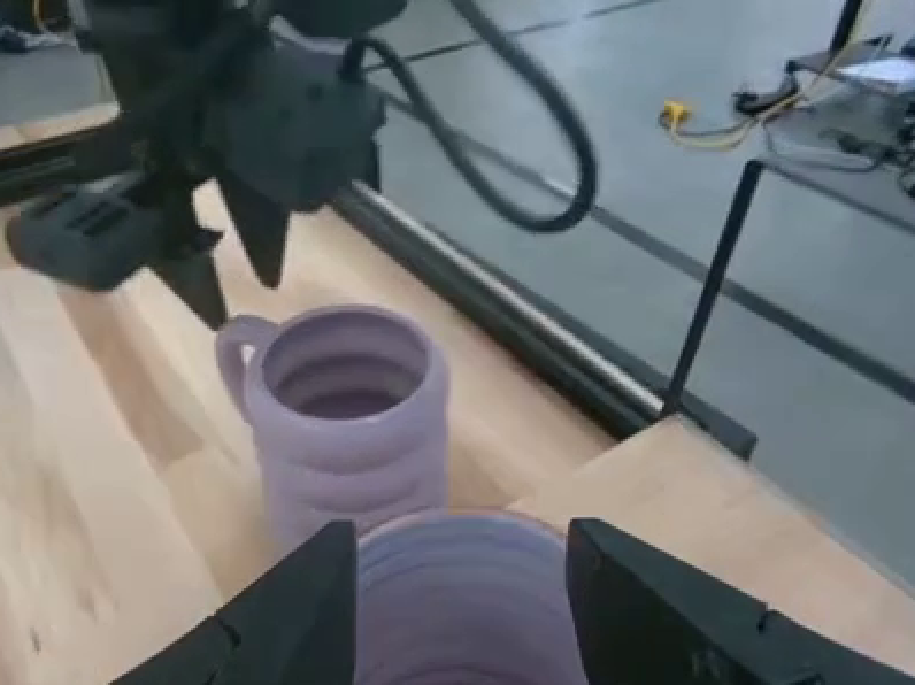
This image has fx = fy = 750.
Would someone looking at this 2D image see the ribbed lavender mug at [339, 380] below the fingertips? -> No
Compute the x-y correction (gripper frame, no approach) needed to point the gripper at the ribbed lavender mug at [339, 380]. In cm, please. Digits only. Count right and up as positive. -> (-3.4, -4.4)
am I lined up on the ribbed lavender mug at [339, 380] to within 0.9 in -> No
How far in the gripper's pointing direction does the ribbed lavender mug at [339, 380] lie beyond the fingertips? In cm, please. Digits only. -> 21.7
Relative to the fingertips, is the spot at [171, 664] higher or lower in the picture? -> Lower
